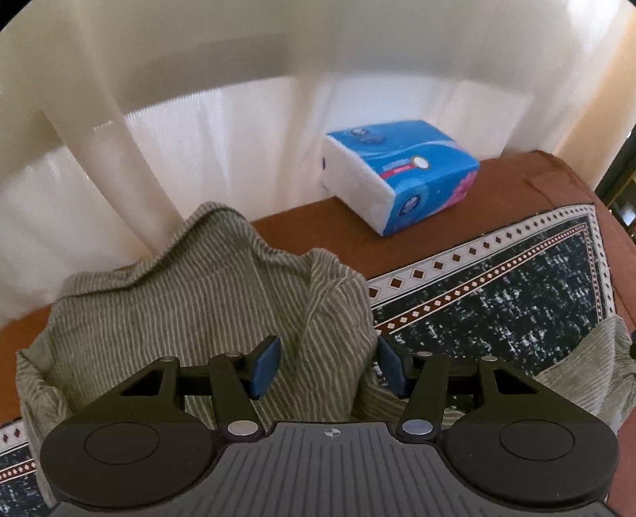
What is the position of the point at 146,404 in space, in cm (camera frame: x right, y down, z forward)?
(-4.8, 3.5, 6.2)

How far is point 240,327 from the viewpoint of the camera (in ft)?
0.56

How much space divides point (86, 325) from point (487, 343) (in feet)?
0.92

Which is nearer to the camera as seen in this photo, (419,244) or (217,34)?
(217,34)

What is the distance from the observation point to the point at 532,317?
208mm

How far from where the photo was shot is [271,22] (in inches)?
5.58

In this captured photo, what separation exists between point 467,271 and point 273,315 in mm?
155

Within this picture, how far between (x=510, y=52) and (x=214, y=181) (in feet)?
1.20

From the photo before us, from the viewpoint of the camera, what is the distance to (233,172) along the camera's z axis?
228 mm

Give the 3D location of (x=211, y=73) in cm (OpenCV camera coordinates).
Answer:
(-7.8, -12.9, 15.4)

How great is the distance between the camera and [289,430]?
0.197ft

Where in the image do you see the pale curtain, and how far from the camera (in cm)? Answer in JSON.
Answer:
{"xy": [247, 131], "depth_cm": 20.7}

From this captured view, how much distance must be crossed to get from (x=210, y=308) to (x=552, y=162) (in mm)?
602

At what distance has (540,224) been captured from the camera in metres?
0.28

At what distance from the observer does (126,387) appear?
0.223 ft

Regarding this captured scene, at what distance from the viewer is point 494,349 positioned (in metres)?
0.19

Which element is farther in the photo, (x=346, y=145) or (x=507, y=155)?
(x=507, y=155)

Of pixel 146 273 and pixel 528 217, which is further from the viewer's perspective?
pixel 528 217
